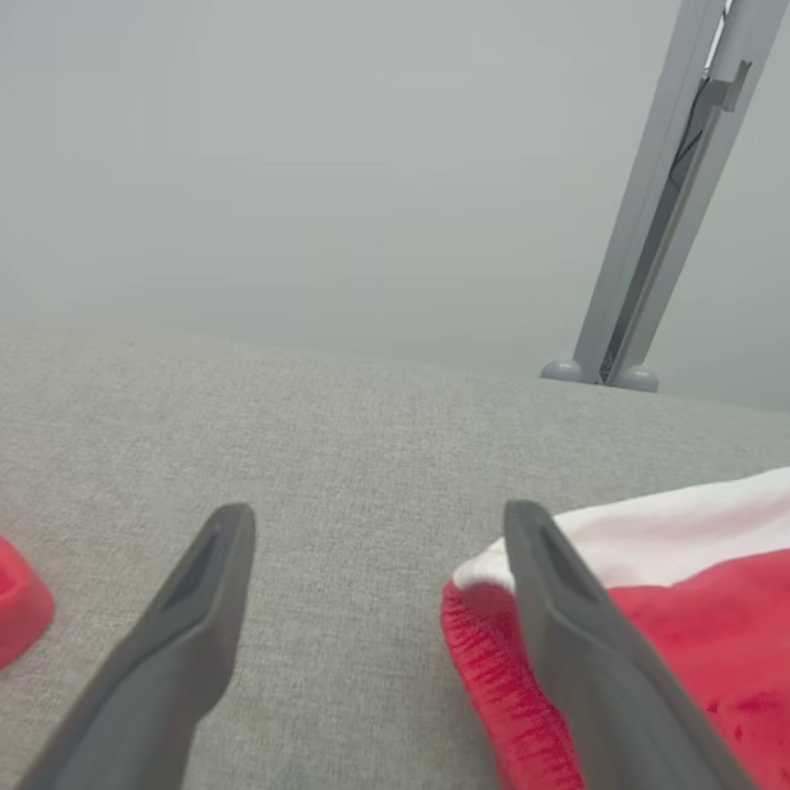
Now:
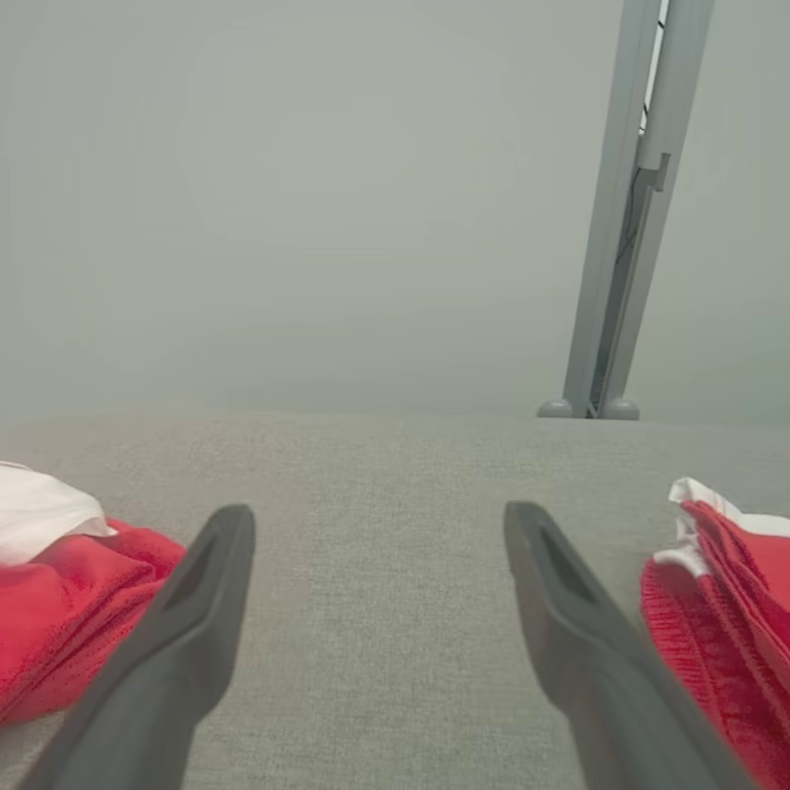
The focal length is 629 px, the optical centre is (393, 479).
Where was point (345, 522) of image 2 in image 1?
[288, 515]
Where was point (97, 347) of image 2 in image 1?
[12, 240]
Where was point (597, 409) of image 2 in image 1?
[608, 375]
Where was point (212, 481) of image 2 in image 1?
[99, 430]
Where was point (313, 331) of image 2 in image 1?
[280, 245]
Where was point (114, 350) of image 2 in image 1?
[33, 245]
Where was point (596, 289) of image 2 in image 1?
[631, 230]
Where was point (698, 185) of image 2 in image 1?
[775, 113]
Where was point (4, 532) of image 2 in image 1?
out of view
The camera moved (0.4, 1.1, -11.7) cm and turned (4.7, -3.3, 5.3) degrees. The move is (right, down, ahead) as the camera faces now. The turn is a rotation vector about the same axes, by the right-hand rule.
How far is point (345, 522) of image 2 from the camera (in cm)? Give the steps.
Same point in image 1: (288, 515)
Lens distortion: small
Without the rotation = (288, 515) rotated by (-4.7, 3.3, -5.3) degrees = (330, 575)
Disparity in y = 575 - 522 = 53 px
Pixels from centre = 575 - 479 = 96 px
Depth = (focal length * move down - pixels from centre * move ahead) / disparity = (629 * 1.1 - 96 * (-11.7)) / 53 = (691.9 - (-1123.2)) / 53 = 1815.1 / 53 = 34.2 cm
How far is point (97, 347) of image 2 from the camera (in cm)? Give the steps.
Same point in image 1: (12, 240)
Lens distortion: too large to triangulate
Depth ~ 75.8 cm
